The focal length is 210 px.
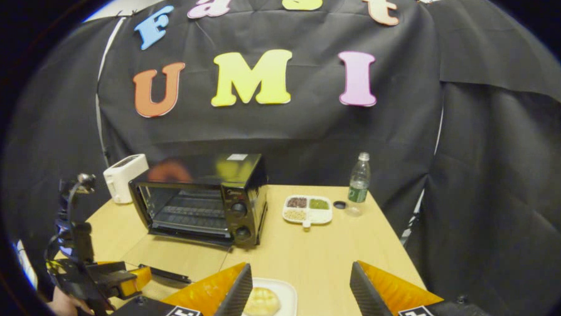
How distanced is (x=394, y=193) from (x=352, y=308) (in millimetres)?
768

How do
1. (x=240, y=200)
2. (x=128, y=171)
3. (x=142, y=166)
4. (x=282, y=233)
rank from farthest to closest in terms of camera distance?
(x=142, y=166)
(x=128, y=171)
(x=282, y=233)
(x=240, y=200)

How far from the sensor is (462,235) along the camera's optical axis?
492mm

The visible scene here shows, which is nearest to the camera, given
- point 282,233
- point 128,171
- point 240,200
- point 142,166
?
point 240,200

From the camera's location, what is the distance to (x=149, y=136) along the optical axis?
2.744ft

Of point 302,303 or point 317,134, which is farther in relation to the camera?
point 317,134

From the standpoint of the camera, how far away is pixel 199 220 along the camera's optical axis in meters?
0.469

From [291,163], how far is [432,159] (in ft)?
2.297

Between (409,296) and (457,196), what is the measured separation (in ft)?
2.776

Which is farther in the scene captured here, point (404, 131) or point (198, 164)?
point (404, 131)

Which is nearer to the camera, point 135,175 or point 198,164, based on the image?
point 198,164

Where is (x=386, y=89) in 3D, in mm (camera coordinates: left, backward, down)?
(-458, -765, -370)

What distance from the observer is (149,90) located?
0.776 metres

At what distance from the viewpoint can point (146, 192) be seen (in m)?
0.447

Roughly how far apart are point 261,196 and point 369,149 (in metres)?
0.564

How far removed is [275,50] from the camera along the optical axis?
2.535ft

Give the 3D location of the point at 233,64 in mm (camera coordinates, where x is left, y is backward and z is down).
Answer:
(213, -785, -476)

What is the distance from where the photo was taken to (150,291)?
278mm

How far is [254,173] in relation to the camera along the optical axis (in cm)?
48.1

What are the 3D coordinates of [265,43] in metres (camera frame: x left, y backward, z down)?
(0.083, -0.763, -0.588)

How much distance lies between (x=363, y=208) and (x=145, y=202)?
0.654 meters

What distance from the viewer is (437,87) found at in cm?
71.3

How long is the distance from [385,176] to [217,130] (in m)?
0.804
